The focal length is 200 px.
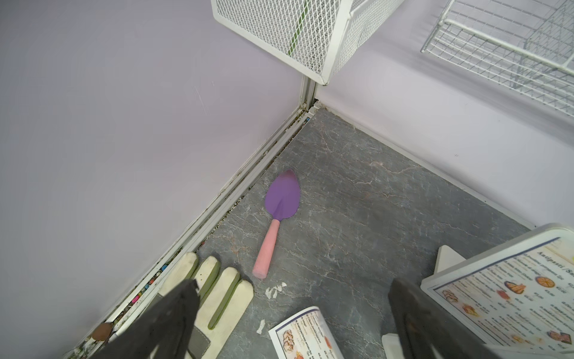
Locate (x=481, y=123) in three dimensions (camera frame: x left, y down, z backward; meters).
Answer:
(-0.392, -0.102, -0.410)

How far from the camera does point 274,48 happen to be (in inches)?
8.28

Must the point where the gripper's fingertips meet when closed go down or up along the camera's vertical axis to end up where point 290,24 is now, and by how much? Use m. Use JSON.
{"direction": "up", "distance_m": 0.186}

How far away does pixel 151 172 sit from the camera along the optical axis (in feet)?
0.96

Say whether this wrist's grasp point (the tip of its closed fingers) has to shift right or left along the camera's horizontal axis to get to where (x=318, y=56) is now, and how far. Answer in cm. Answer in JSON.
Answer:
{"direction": "right", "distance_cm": 2.7}

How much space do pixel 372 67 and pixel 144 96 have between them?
457 millimetres

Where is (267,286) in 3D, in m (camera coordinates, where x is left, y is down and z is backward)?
(0.039, 0.183, -0.361)

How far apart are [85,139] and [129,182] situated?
7.7 cm

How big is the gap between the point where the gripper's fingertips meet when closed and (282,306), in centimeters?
30.0

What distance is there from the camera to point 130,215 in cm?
29.9

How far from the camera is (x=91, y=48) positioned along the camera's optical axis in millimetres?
177

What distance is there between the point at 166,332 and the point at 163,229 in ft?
1.13

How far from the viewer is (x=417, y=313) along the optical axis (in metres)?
0.07

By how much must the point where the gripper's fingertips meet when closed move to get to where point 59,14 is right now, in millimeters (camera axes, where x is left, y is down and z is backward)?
(175, -166, -58)

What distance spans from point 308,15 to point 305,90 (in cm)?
41.6

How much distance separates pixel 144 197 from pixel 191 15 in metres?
0.24

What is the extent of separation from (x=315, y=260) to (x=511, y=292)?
0.29 metres

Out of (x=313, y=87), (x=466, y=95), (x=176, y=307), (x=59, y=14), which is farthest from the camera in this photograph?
(x=313, y=87)

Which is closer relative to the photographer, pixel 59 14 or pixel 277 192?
pixel 59 14

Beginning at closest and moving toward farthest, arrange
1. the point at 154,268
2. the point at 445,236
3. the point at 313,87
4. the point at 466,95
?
the point at 154,268, the point at 466,95, the point at 445,236, the point at 313,87

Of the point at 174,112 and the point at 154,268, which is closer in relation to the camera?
the point at 174,112

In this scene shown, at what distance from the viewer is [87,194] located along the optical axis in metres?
0.23

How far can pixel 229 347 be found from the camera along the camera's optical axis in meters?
0.32

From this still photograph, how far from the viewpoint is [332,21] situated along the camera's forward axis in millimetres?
165

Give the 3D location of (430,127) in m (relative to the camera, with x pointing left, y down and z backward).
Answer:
(-0.331, -0.108, -0.473)

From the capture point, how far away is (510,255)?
268 mm
